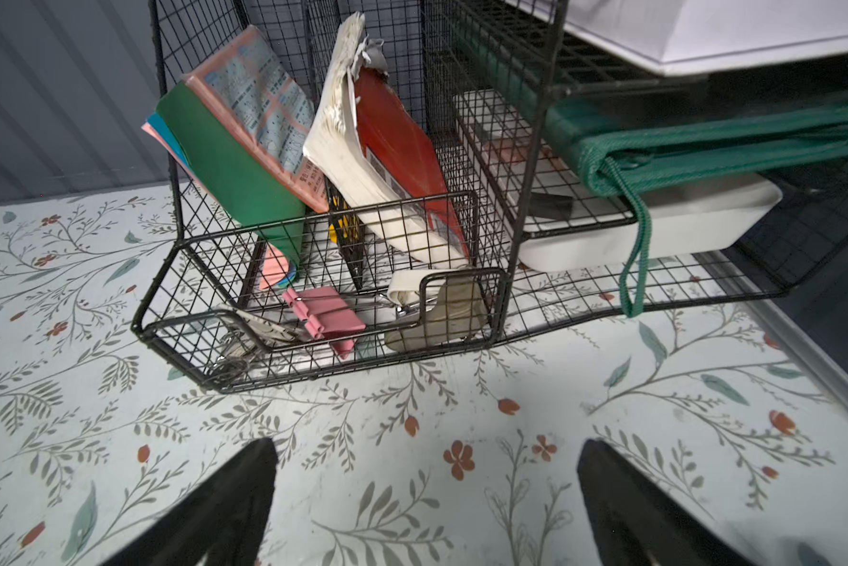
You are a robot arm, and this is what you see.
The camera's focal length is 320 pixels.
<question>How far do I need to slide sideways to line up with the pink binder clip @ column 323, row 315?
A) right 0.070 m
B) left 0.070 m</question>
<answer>B</answer>
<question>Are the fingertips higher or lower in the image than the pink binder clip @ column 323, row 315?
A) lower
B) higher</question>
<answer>A</answer>
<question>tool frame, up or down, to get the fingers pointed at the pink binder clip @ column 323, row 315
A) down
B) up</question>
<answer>A</answer>
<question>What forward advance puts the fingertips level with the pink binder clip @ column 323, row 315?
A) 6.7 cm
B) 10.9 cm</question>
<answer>B</answer>
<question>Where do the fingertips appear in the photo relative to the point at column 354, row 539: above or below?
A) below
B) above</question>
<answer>B</answer>
